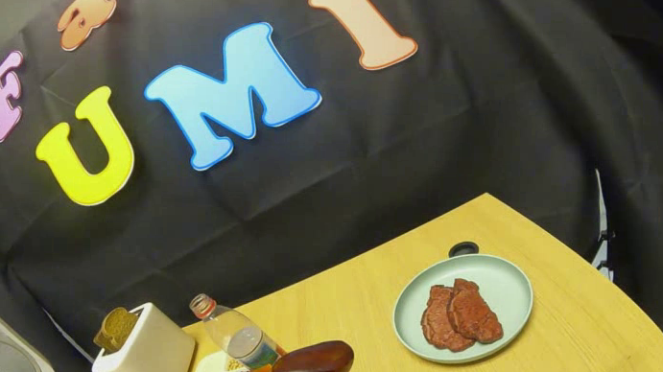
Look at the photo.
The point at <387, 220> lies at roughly 29.2 in from the camera.
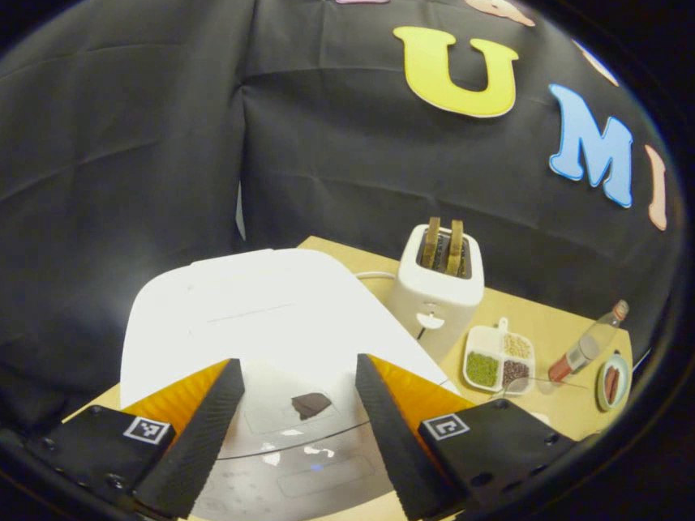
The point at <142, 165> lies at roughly 15.8 in from the camera.
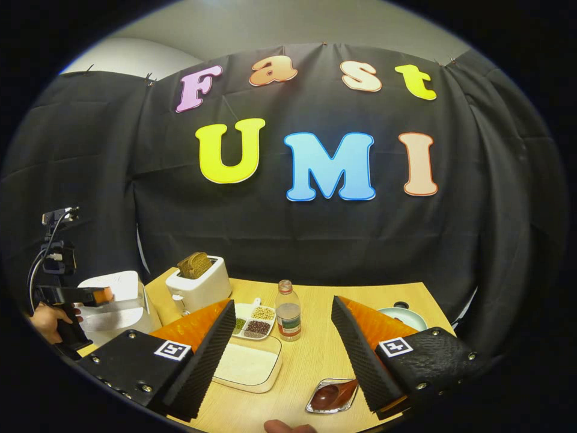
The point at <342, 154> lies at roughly 28.1 in from the camera.
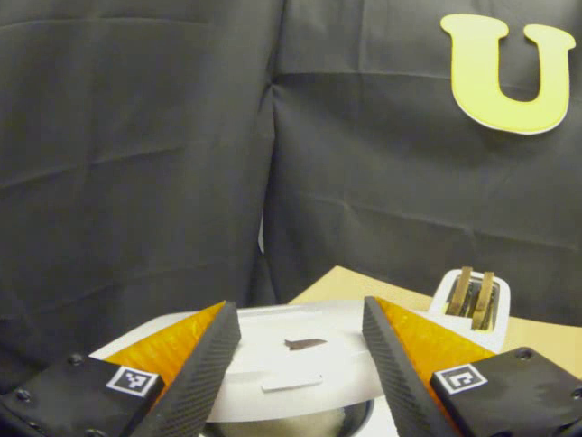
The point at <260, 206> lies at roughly 30.6 in from the camera.
